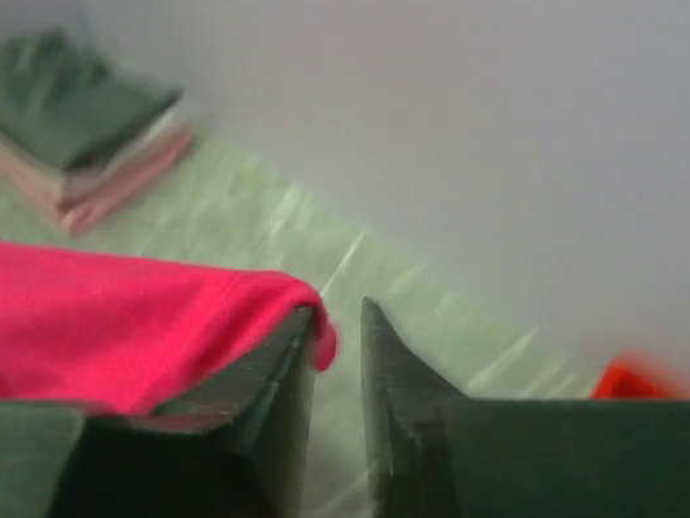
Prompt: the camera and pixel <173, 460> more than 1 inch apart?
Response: yes

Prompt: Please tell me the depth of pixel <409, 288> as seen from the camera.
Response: 24.5 inches

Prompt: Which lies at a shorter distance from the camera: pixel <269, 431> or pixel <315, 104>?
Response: pixel <269, 431>

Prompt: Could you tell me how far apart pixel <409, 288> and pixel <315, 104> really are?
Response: 9.6 inches

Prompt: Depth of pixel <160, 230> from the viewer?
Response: 25.7 inches

